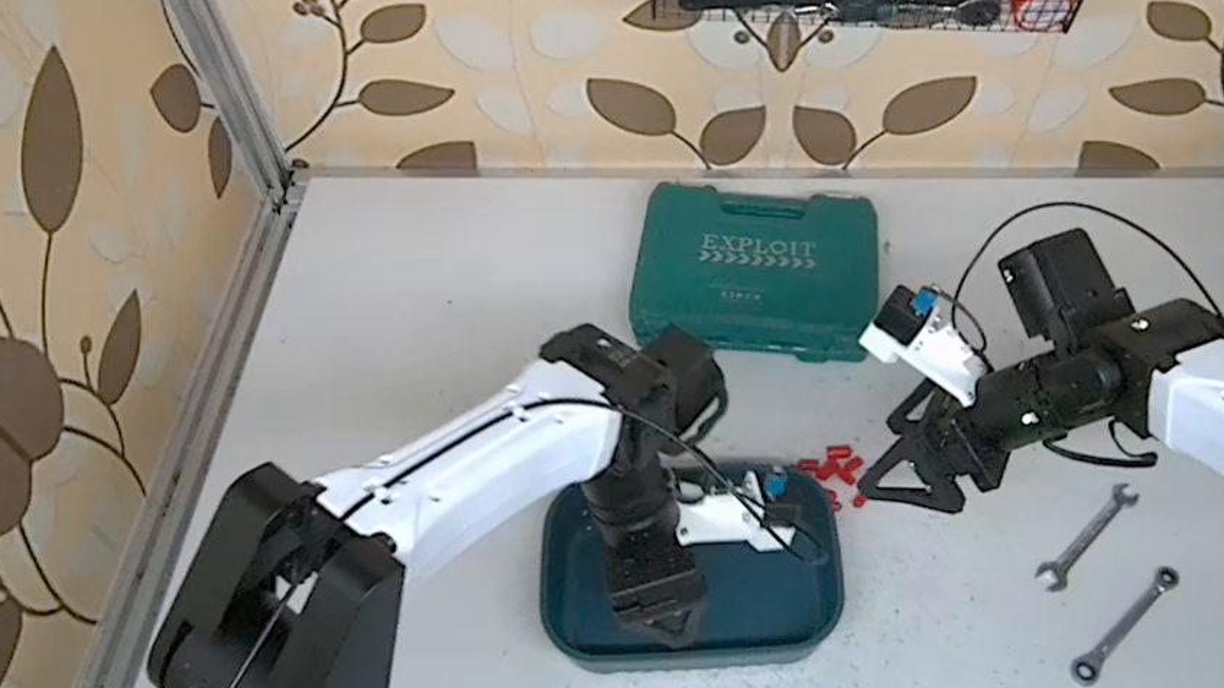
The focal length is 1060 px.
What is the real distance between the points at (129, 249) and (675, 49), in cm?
56.8
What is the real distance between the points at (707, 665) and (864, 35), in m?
0.650
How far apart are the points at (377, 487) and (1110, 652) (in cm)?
65.2
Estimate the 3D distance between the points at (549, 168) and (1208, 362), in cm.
83.5
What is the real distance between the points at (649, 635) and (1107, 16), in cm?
77.4
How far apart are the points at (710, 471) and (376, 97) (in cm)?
66.4
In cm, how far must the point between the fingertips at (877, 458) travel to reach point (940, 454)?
9.6
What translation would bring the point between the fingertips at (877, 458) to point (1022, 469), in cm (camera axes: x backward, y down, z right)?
7.3, -0.5, 9.2
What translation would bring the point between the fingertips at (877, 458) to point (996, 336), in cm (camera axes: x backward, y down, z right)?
8.2, -10.0, 7.1
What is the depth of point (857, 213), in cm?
114.2
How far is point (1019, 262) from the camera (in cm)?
73.0
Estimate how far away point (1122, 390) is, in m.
0.636
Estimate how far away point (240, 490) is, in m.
0.482
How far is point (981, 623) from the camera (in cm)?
90.1
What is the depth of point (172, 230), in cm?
107.0
